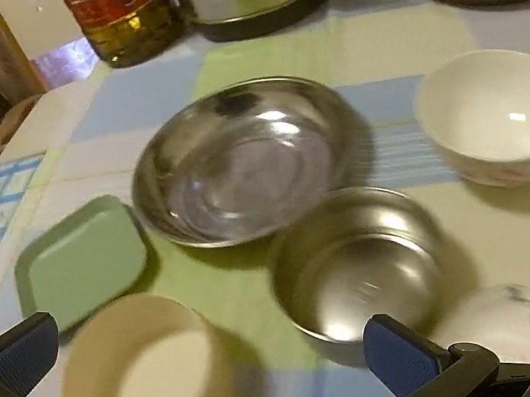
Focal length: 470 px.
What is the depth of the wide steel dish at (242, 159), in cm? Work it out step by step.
Actual size ≈ 21.6 cm
Edges: (137, 215), (352, 107)
Apparent size = √((352 - 137)² + (215 - 107)²) = 241 px
Depth = focal length × actual size / apparent size = 470 × 21.6 / 241 = 42.1 cm
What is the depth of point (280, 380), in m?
0.302
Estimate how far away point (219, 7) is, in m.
0.598
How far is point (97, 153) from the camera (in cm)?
58.2
